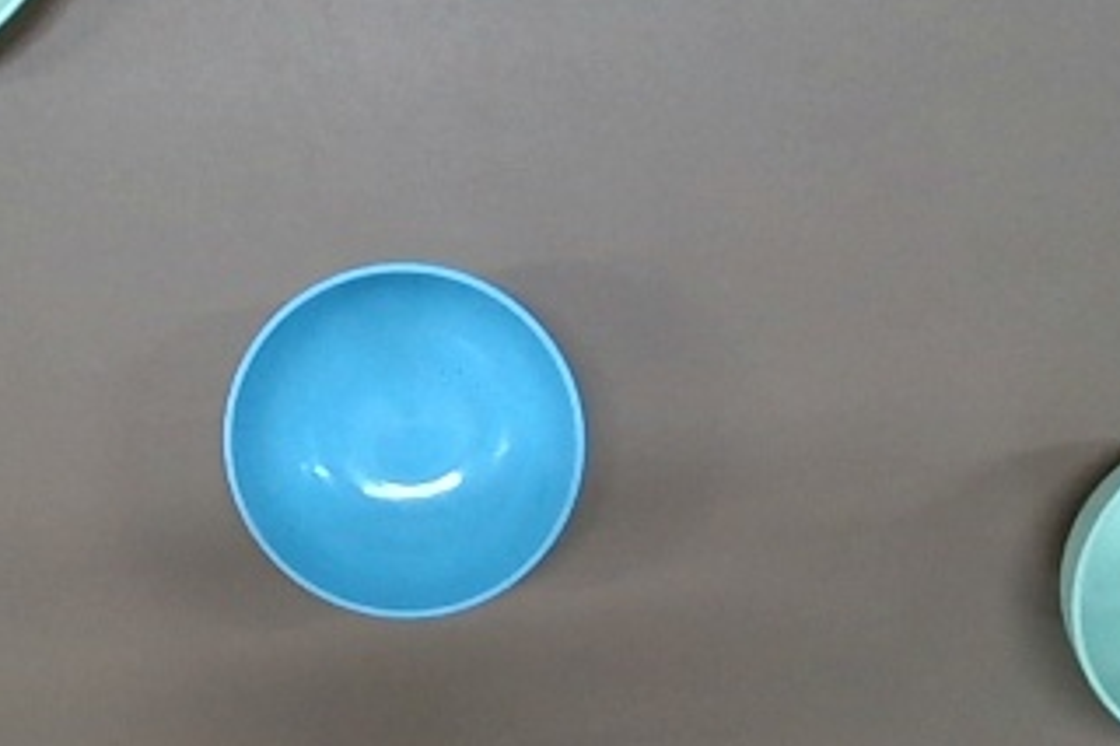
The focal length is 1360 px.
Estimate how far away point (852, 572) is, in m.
0.57
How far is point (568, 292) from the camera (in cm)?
54.9
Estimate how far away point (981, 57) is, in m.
0.53
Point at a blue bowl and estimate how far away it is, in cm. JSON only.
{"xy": [400, 411], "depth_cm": 54.3}
